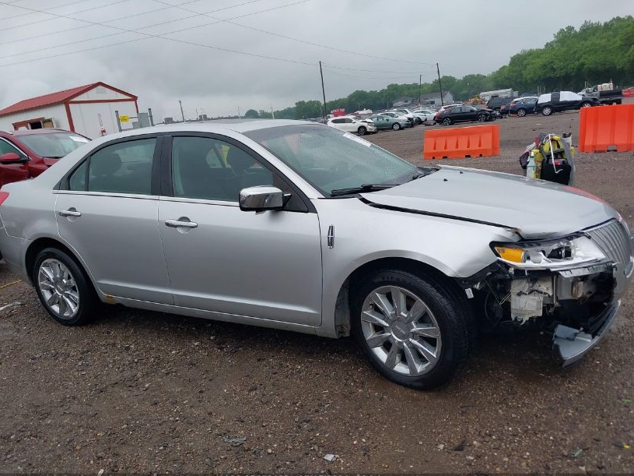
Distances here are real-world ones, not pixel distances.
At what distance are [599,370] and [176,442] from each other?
261 centimetres

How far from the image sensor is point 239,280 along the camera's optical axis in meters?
3.69

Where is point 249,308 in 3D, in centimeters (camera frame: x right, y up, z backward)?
(-47, -49, -372)

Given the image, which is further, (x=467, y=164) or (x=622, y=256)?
(x=467, y=164)

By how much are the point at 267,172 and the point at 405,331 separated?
1399mm

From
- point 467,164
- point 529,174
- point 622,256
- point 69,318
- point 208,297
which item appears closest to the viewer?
point 622,256

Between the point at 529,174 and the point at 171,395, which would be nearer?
the point at 171,395

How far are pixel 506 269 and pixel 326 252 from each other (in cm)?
106

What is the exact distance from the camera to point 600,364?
341 centimetres

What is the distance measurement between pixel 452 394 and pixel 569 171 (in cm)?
381

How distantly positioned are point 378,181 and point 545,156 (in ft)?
10.3

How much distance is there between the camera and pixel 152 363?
4045 mm

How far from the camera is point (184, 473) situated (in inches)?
109

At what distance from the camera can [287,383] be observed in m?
3.56

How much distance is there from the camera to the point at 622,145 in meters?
12.5

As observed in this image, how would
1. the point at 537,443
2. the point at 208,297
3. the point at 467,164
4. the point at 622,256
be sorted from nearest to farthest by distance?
the point at 537,443, the point at 622,256, the point at 208,297, the point at 467,164

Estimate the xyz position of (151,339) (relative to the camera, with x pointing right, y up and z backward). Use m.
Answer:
(-1.39, -0.85, -4.47)

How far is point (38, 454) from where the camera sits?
3045 mm

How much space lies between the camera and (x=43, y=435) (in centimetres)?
323

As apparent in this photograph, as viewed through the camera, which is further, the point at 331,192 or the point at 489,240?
the point at 331,192

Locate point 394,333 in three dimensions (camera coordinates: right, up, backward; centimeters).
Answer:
(48, -59, -329)

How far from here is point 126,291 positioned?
170 inches

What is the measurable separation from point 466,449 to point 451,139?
532 inches
